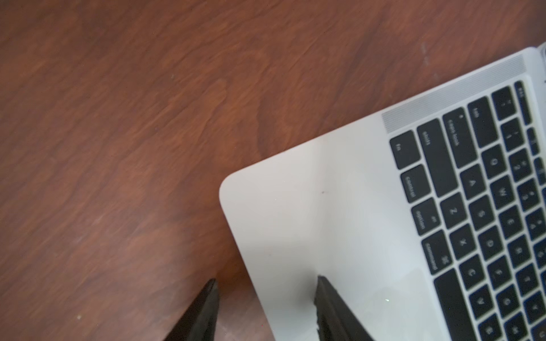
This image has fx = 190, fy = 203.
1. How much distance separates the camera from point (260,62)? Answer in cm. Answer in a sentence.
Its depth is about 9.8 cm.
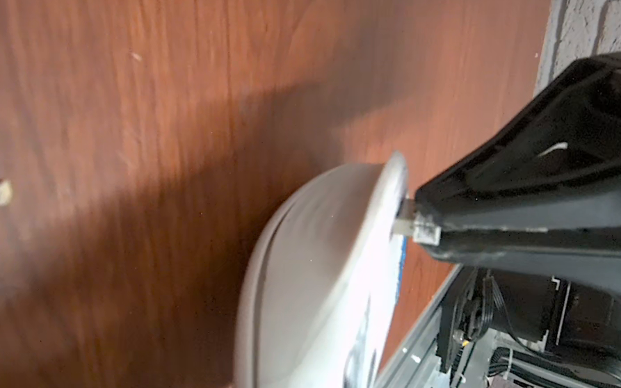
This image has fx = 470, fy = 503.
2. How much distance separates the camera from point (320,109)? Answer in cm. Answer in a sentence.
Its depth is about 14.4 cm.
